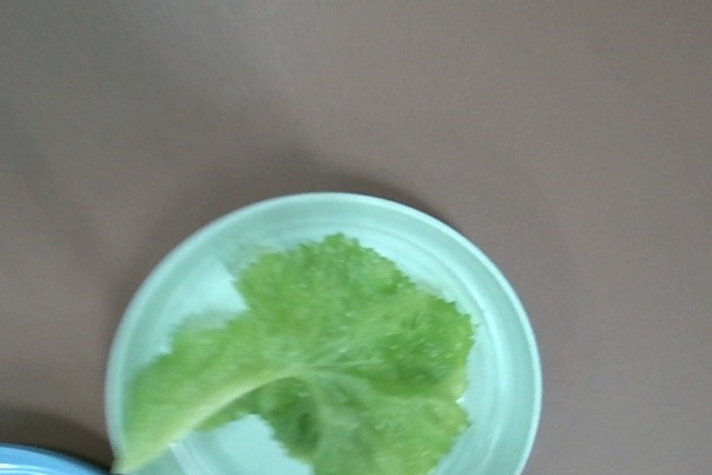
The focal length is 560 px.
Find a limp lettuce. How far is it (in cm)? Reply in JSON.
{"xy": [343, 354], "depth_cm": 25.6}
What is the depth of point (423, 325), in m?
0.258
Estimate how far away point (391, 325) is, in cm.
25.7
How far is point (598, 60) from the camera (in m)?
0.248
